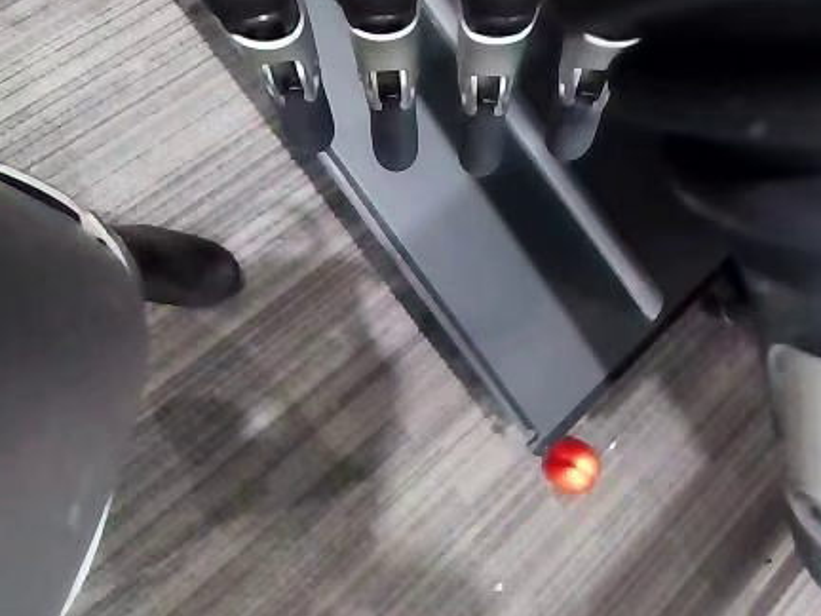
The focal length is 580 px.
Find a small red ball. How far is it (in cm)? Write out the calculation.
Pixel: (572, 470)
Endpoints: (542, 466), (601, 466)
Size in the image = 601 - 542 = 59 px
Physical size ≈ 6.6 cm
Depth = focal length * physical size / size in the image = 580 * 6.6 / 59 = 64.9 cm
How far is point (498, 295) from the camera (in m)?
0.513
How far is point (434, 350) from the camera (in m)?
0.640
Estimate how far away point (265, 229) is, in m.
0.577
